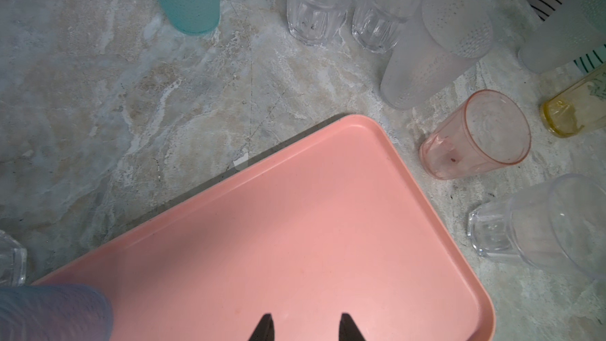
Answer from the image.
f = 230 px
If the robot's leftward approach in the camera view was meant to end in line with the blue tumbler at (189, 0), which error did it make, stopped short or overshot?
Stopped short

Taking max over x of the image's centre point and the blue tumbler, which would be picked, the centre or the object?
The centre

